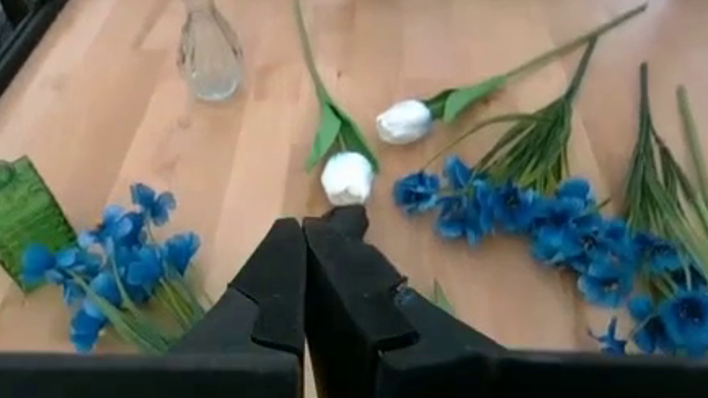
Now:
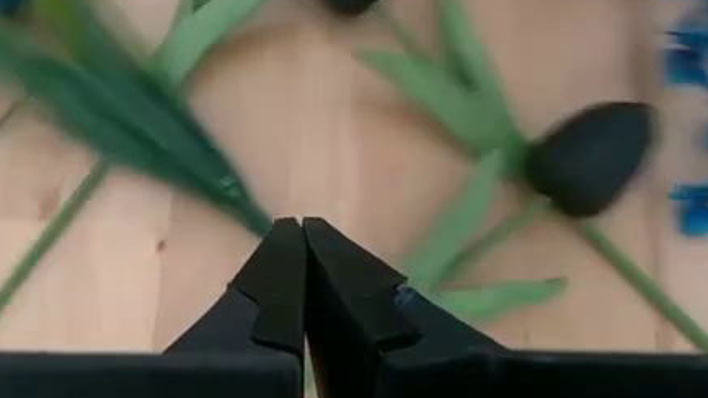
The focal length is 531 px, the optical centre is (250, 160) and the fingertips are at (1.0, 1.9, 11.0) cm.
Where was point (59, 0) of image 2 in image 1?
[181, 297]
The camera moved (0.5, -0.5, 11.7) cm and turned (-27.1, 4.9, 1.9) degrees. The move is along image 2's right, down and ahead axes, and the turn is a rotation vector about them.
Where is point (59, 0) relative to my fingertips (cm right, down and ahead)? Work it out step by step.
Same point in image 1: (181, 297)
Lens distortion: small
Corrected for the turn = (181, 297) rotated by (27.1, -4.9, -1.9) degrees = (135, 44)
Disparity in x = 135 − 59 = 76 px
Pixels from centre = 135 − 250 = -115 px
Depth = (focal length × move right − pixels from centre × move ahead) / disparity = (531 × 0.5 − (-115) × 11.7) / 76 = (265.5 − (-1345.5)) / 76 = 1611 / 76 = 21.2 cm
Right of the camera = (x − centre x) × depth / focal length = (59 − 250) × 21.2 / 531 = -7.6 cm
Down from the camera = (y − centre y) × depth / focal length = (0 − 160) × 21.2 / 531 = -6.4 cm
From the fingertips = (right, down, depth) − fingertips = (-7.6, -6.4, 21.2) − (1.0, 1.9, 11.0) = (-8.6, -8.3, 10.2) cm
Between the fingers? no
